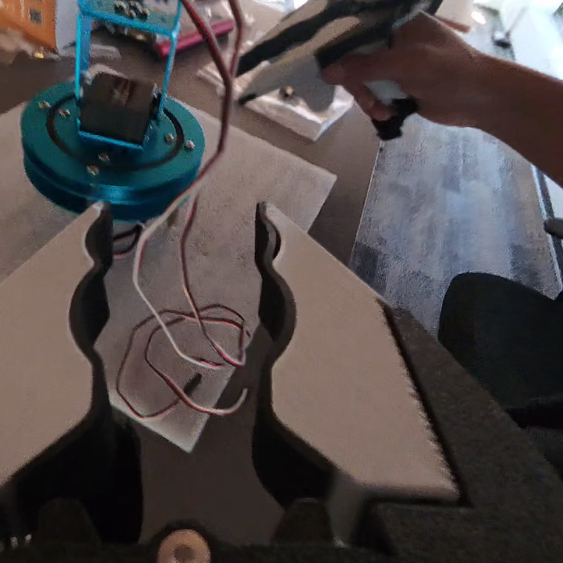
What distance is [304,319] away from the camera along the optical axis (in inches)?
3.69

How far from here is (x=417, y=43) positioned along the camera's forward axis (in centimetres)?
37.5

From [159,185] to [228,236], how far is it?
10.4 cm

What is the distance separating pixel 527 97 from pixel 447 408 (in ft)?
1.229

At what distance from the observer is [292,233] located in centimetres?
11.9

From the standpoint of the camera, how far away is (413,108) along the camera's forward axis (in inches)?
16.48

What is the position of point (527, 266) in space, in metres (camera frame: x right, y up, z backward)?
(1.128, 0.088, -2.538)

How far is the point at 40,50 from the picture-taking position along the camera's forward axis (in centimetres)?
44.9

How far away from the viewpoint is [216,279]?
0.339 m

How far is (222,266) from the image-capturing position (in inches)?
13.73

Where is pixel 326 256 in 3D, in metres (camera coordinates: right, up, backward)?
(0.009, 0.006, -0.112)

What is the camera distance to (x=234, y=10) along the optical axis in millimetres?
220

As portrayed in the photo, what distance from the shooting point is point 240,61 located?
39.2 cm

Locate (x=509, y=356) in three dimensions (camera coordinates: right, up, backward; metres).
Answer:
(0.549, -0.180, -1.343)
